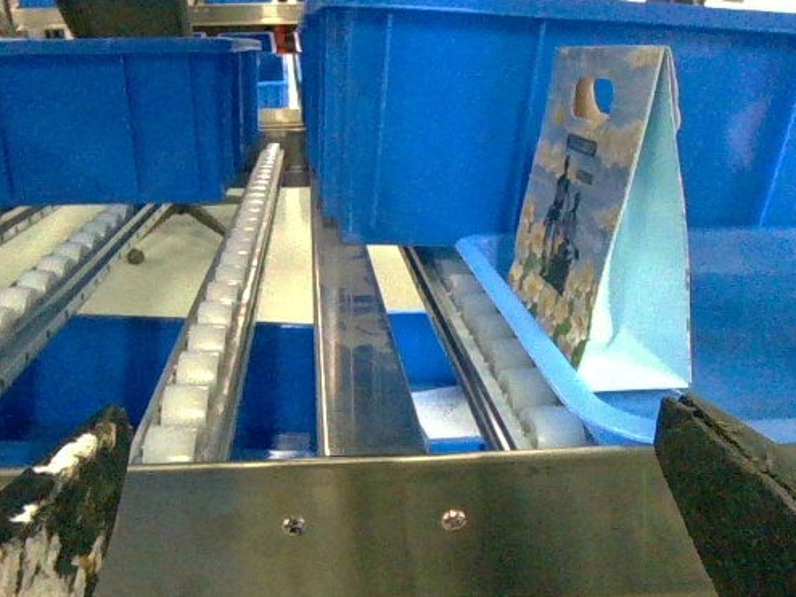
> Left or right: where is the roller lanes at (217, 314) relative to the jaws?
left
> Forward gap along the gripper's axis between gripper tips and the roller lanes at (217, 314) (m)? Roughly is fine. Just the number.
0.26
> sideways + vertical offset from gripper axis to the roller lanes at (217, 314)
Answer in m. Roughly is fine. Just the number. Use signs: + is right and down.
-0.09, 0.16
